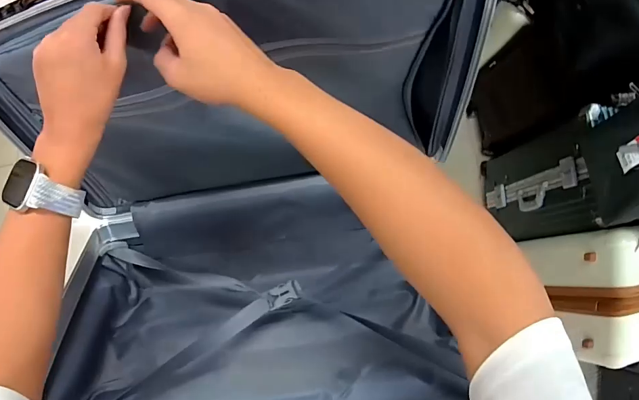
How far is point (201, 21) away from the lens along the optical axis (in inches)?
11.60

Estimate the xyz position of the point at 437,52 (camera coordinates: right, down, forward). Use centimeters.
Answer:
(16.0, -18.7, 50.5)

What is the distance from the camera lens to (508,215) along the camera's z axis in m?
1.312

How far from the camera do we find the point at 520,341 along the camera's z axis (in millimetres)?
219

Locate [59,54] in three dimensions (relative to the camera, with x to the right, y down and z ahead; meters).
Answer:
(-0.182, -0.110, 0.246)

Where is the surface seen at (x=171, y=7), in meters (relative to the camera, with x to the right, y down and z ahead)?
(-0.109, -0.154, 0.290)

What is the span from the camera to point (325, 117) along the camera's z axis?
29.2 centimetres

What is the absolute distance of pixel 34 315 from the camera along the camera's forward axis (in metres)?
0.241

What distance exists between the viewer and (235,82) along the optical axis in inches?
11.58

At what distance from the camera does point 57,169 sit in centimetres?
26.8

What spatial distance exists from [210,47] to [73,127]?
121mm

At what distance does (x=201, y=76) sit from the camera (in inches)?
11.63

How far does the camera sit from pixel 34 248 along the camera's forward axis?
25.2 centimetres
